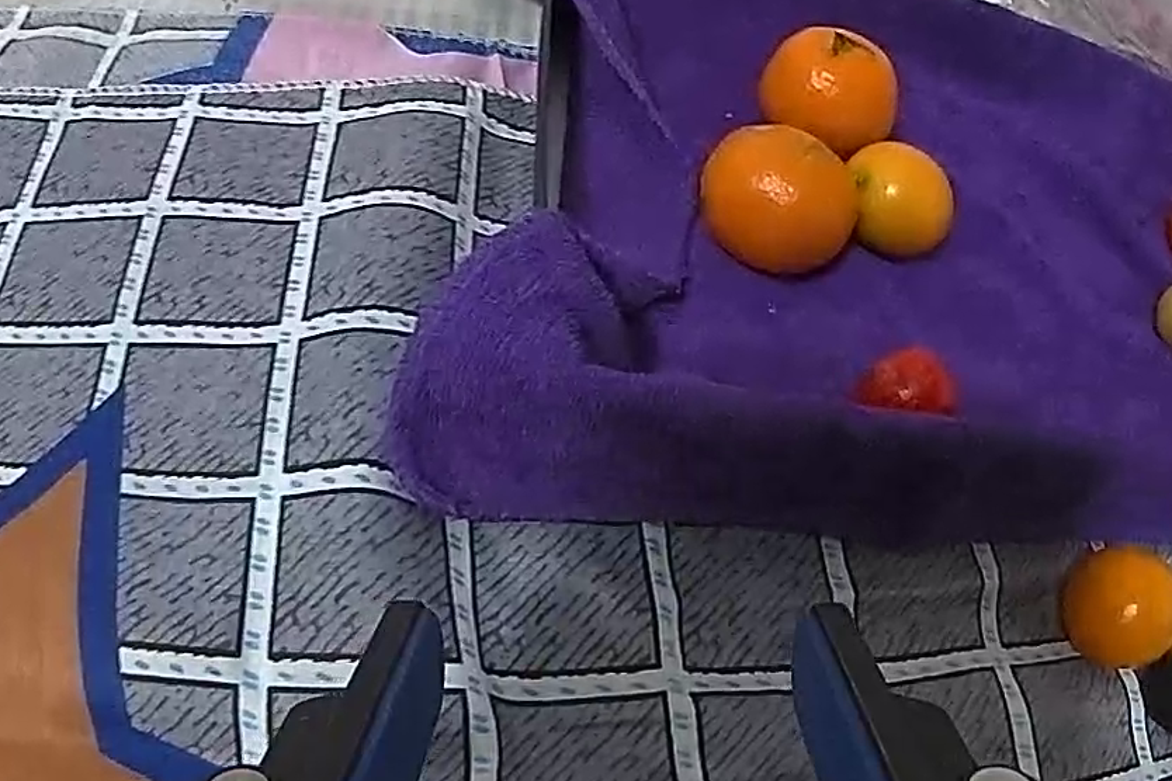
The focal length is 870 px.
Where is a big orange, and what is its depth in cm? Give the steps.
Position in the image: (776, 191)
Edges: (710, 155), (845, 245)
Size in pixels = √((845 − 710)² + (245 − 155)²) = 162 px
Actual size ≈ 4.2 cm
Distance from the camera = focal length × actual size / size in pixels = 870 × 4.2 / 162 = 22.6 cm
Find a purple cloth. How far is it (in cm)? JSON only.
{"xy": [597, 370], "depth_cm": 15.6}
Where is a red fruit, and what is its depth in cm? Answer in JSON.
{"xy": [901, 382], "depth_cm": 19.3}
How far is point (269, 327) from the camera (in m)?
0.18
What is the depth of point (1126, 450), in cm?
18.2
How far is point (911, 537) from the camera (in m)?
0.19
